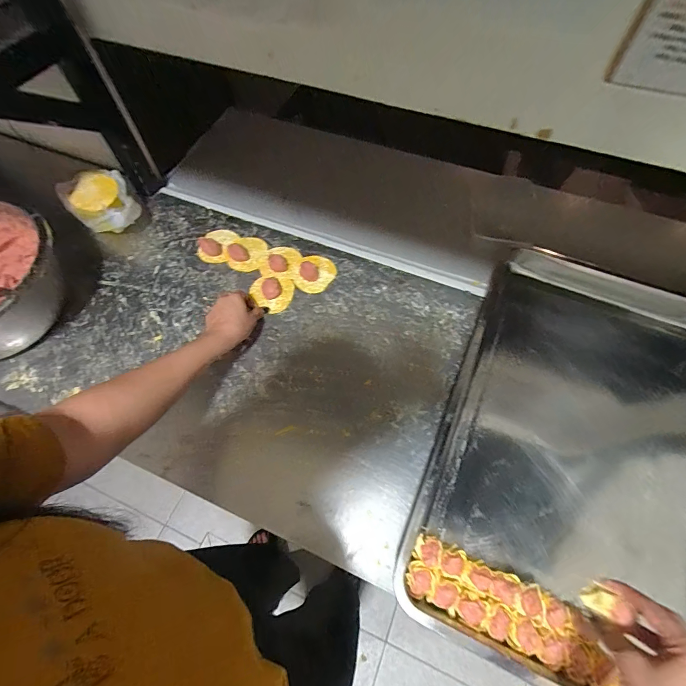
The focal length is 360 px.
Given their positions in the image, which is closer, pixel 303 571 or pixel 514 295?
pixel 514 295

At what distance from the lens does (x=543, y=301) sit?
2.124ft

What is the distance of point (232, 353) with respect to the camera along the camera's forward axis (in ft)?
1.93

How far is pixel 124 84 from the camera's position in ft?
2.32

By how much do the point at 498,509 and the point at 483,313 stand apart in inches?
12.22

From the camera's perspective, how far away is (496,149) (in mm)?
699

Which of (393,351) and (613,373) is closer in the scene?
(393,351)

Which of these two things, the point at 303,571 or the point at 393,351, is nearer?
the point at 393,351

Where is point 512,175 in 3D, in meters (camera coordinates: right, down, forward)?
(0.349, -0.344, 0.734)

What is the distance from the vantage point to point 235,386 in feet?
1.86

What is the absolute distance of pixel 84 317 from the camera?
0.63 m

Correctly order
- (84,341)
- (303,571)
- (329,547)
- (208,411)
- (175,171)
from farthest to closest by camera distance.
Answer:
(303,571)
(175,171)
(84,341)
(208,411)
(329,547)

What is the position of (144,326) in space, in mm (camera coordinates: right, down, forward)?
(-347, -30, 623)

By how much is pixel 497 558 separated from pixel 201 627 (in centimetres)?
37.5

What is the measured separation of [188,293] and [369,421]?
0.40 metres

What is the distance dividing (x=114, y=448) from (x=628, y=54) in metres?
0.65

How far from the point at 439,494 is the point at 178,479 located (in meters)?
0.37

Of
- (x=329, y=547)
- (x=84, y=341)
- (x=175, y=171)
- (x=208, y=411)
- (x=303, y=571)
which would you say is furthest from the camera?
(x=303, y=571)

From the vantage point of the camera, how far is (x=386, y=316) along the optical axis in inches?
24.66

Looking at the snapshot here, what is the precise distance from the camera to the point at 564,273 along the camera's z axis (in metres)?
0.63

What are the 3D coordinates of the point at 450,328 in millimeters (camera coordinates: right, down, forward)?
(184, -24, 612)

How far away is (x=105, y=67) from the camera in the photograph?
2.237ft

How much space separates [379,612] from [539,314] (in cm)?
100.7
